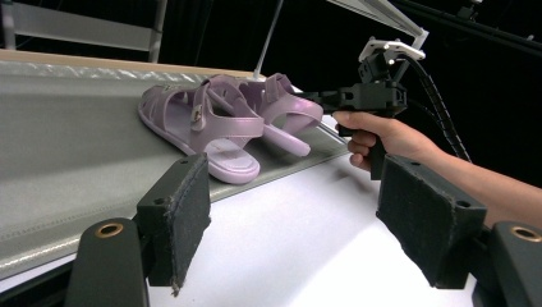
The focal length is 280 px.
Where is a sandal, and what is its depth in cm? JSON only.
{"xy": [179, 114], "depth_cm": 31.2}
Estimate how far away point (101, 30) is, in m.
1.624
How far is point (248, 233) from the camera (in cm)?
22.2
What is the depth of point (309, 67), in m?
1.449
